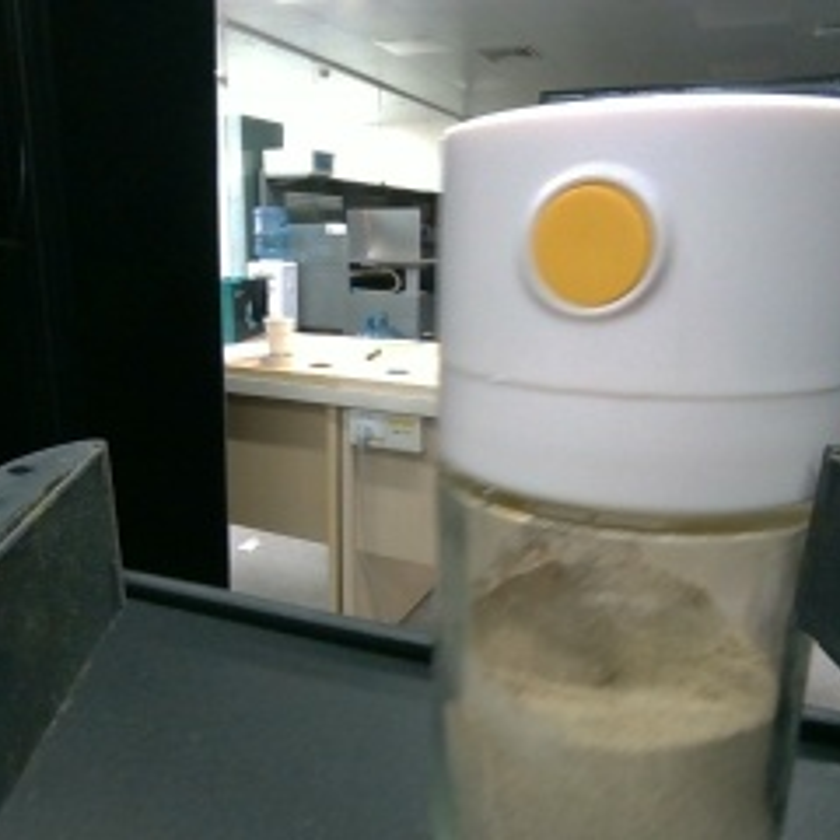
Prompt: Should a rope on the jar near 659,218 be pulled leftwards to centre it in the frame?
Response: yes

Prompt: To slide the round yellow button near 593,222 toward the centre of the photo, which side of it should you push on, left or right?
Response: right

